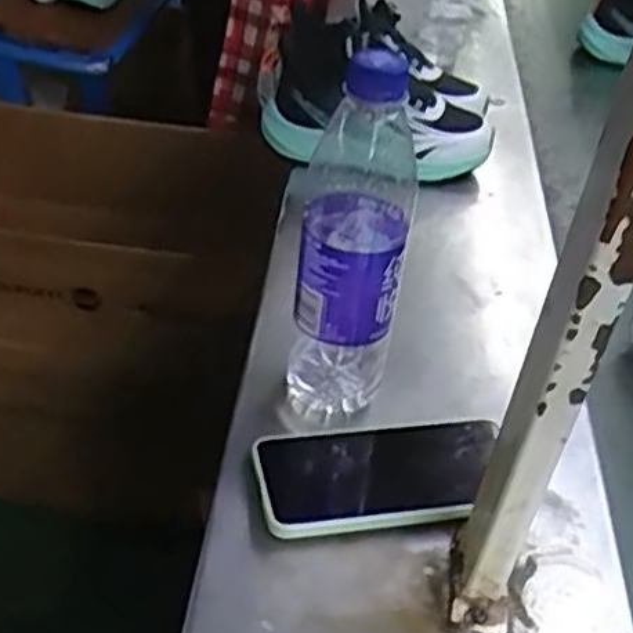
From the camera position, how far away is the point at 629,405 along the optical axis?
2.116 ft

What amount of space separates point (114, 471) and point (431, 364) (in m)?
0.66

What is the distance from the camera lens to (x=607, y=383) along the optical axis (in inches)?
26.17

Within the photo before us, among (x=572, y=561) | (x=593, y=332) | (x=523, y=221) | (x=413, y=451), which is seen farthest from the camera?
(x=523, y=221)

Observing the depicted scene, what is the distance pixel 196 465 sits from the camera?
1111 millimetres

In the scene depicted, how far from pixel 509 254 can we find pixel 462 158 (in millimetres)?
111

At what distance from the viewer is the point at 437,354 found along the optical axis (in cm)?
64.7

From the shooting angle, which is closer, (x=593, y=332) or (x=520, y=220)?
(x=593, y=332)

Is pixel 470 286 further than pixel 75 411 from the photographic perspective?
No

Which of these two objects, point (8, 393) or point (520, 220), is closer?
point (520, 220)

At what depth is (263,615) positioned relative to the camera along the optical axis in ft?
1.48

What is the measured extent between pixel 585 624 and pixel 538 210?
422 millimetres

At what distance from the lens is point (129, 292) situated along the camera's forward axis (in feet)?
3.56

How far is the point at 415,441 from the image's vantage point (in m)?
0.55

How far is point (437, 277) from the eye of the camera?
71.9 cm

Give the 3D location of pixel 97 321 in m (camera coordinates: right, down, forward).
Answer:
(-0.282, 0.006, 1.129)

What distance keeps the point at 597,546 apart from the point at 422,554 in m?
0.10

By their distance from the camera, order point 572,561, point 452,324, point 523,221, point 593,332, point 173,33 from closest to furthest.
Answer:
point 593,332, point 572,561, point 452,324, point 523,221, point 173,33

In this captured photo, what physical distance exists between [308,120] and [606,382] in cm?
33.5

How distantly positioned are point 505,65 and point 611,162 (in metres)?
0.79

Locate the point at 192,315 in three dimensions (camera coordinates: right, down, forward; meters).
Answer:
(-0.148, -0.001, 1.050)

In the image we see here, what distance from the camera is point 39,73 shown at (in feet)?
4.90

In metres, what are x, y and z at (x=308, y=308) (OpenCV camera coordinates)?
(-0.004, -0.004, 0.517)
